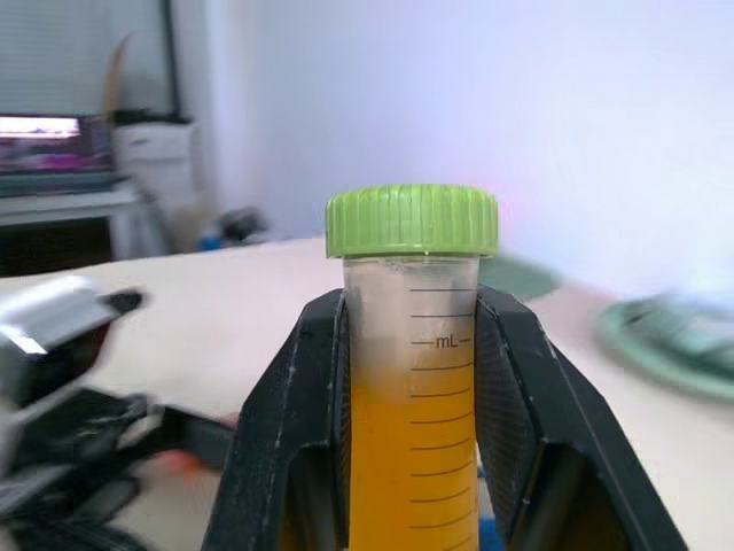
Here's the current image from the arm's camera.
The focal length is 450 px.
what's the real distance the yellow test tube at (414, 460) to the spot at pixel (463, 435)
Use m. Digits only.
Answer:
0.011
Tell me: the spot at pixel (638, 369) or the spot at pixel (437, 466), which is nearer the camera?
Answer:
spot at pixel (437, 466)
Is the spot at pixel (463, 435) located more distant from the camera compared to the spot at pixel (638, 304)? Return a boolean.
Answer:
false
Range to the yellow test tube at (414, 460) (m)? Digits only.
Answer:
0.089
Estimate, in the real 3D scene, the distance from the spot at pixel (638, 304) to the spot at pixel (477, 249). Use m. Digits only.
Answer:
0.507
Can you tell how far the spot at pixel (510, 355) is from the camera (m)? Digits only.
Answer:
0.072
